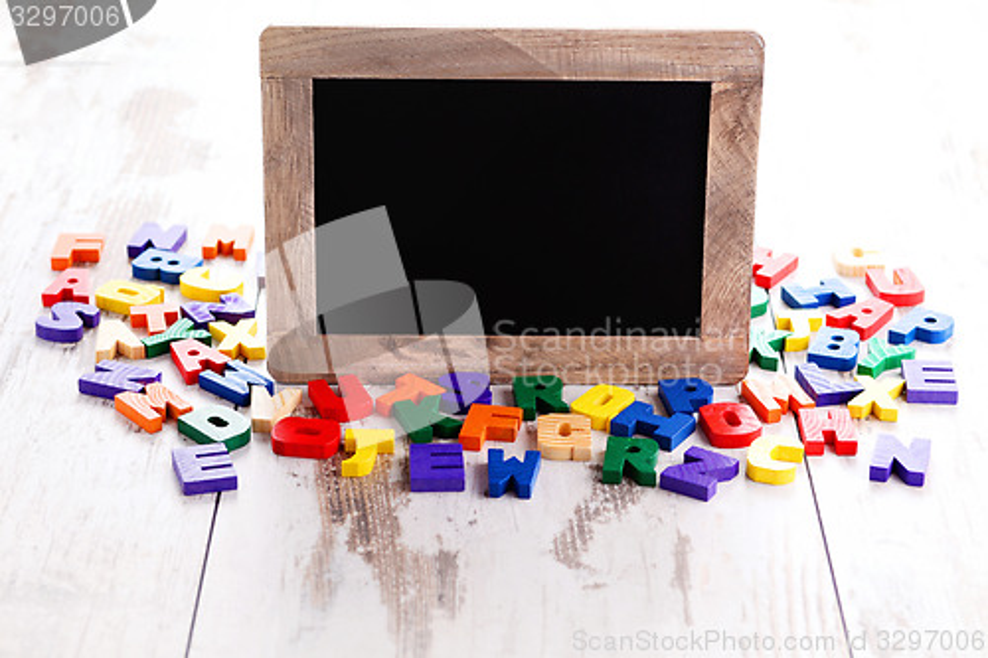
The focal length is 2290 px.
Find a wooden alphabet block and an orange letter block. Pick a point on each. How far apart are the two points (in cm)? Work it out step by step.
Wooden alphabet block: pixel (698, 473), depth ≈ 109.6 cm
Orange letter block: pixel (491, 425), depth ≈ 113.1 cm
Difference in the image plane ≈ 10.1 cm
Depth difference = 113.1 - 109.6 = 3.5 cm
Straight-line distance = √(difference in the image plane² + depth difference²) = √(10.1² + 3.5²) = 10.7 cm
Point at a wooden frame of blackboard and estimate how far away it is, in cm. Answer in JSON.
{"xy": [514, 64], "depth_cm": 111.5}
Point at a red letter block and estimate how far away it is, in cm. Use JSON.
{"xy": [730, 425], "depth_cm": 113.6}
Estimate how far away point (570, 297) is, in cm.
116.5
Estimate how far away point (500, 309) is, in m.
1.164
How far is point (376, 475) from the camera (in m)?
1.104
